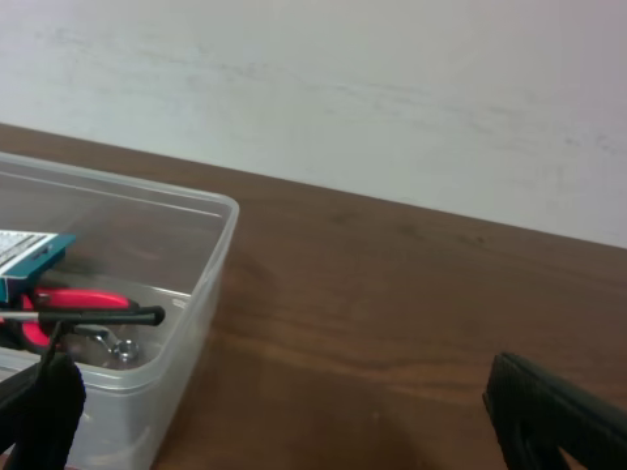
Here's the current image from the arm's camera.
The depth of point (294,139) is 57 centimeters.
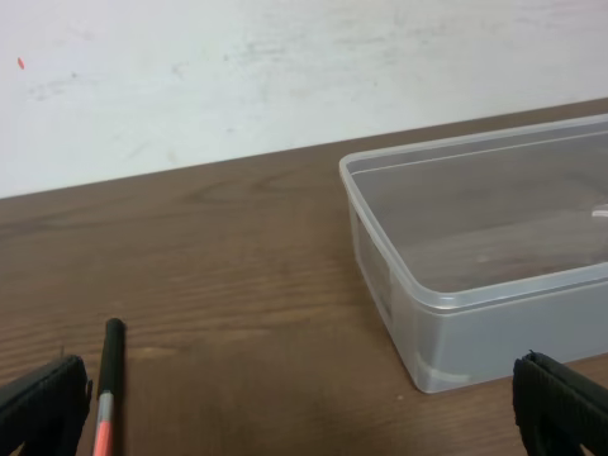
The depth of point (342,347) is 31 centimeters.
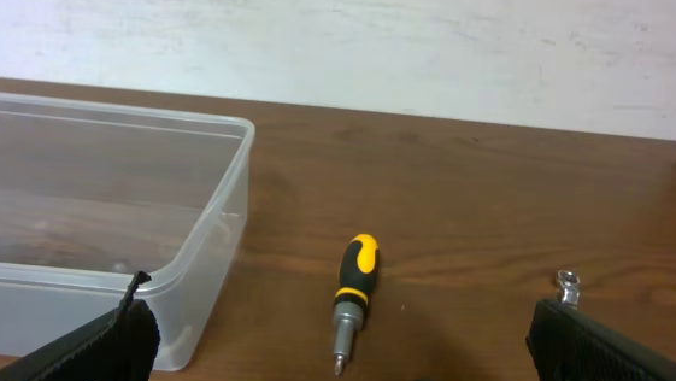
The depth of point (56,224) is 35 centimeters.
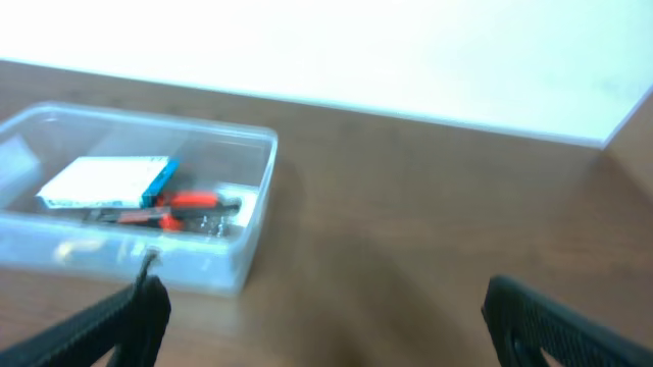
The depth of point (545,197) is 54 centimeters.
